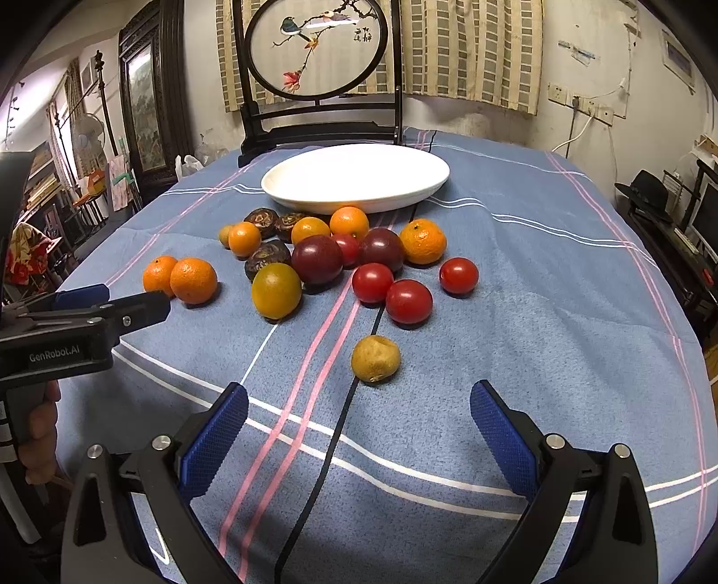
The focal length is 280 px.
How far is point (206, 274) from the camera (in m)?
0.207
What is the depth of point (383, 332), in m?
0.191
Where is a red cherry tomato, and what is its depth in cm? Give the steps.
Position in the image: (409, 303)
Edge pixels: (386, 301), (432, 301)
Apparent span = 432 - 386 = 46 px
True span ≈ 3.1 cm
Distance = focal length × true span / apparent span = 280 × 3.1 / 46 = 18.9 cm
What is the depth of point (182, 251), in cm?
28.5
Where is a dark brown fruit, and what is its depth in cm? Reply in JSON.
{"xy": [273, 252], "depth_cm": 23.1}
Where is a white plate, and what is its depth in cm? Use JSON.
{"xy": [370, 177], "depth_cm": 38.0}
